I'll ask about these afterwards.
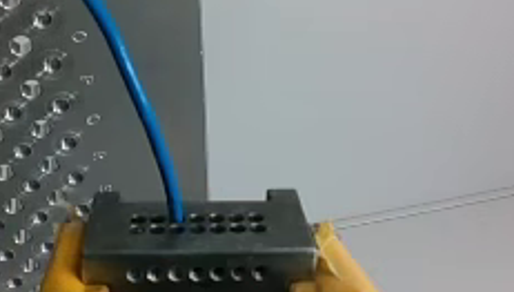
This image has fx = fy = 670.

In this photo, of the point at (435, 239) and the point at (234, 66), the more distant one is the point at (435, 239).
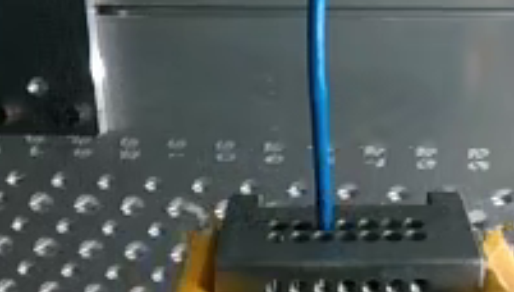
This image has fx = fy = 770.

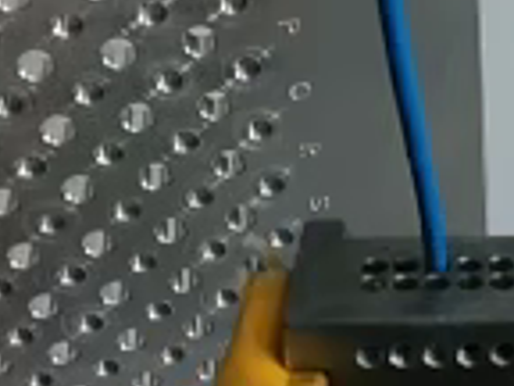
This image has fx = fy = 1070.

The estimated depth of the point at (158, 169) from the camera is 30 centimeters.
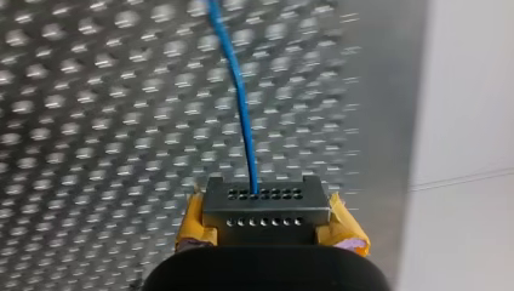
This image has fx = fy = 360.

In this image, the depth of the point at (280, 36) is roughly 21 centimeters.
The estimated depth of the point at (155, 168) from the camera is 26 centimeters.
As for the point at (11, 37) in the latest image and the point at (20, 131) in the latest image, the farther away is the point at (20, 131) in the latest image.
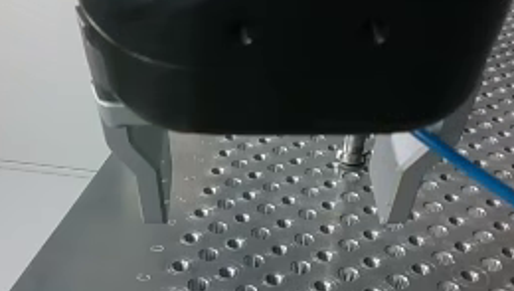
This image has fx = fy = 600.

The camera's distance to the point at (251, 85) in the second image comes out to 30 centimeters.
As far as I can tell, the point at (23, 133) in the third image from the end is 29 centimeters from the camera.
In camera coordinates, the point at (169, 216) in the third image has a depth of 31 centimeters.
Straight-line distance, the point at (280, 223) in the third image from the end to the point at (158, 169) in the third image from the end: 4 centimeters.
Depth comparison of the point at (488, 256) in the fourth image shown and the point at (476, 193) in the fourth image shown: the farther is the point at (488, 256) in the fourth image shown.
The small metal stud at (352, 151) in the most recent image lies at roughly 33 centimeters from the camera.
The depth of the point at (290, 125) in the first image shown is 117 centimeters.
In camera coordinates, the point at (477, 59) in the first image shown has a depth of 121 centimeters.
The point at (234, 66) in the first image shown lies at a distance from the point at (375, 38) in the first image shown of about 24 centimeters.
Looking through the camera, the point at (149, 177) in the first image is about 31 centimeters away.
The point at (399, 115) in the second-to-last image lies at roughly 25 centimeters from the camera.
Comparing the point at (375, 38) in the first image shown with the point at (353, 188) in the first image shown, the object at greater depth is the point at (353, 188) in the first image shown.
